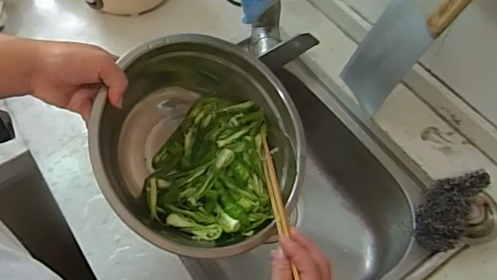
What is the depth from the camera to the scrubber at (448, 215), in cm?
57.6
